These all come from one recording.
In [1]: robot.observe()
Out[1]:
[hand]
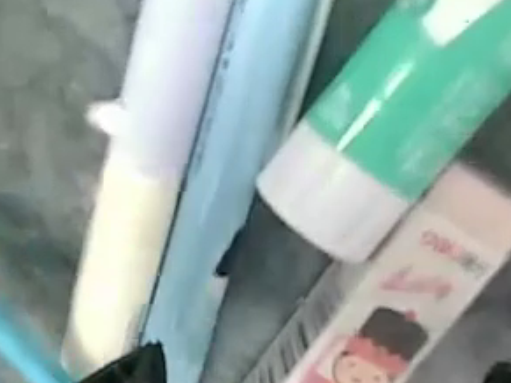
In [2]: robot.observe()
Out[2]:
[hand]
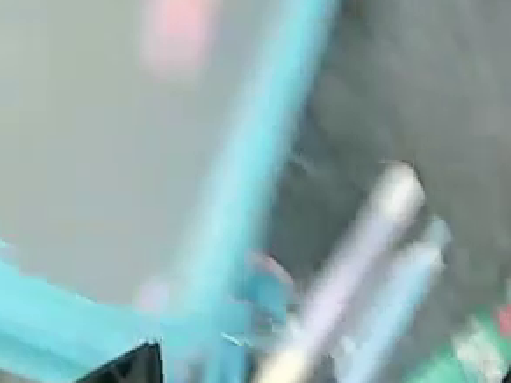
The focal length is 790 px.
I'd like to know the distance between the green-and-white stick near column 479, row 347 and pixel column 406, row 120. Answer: approx. 0.082 m
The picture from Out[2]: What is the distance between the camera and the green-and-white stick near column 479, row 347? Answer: approx. 0.268 m
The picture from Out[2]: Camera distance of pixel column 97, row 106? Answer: approx. 0.264 m
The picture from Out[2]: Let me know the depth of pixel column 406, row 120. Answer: approx. 0.281 m
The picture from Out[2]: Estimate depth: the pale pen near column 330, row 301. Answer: approx. 0.263 m
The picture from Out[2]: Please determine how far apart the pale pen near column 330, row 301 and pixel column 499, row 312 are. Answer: approx. 0.059 m
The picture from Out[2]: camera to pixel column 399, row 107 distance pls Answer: approx. 0.281 m
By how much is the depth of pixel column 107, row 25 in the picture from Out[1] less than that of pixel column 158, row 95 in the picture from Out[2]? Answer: 0.147 m
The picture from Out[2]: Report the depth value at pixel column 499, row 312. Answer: approx. 0.271 m
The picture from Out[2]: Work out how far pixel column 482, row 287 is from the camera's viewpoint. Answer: approx. 0.272 m
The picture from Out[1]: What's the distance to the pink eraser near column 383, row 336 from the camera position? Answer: approx. 0.121 m
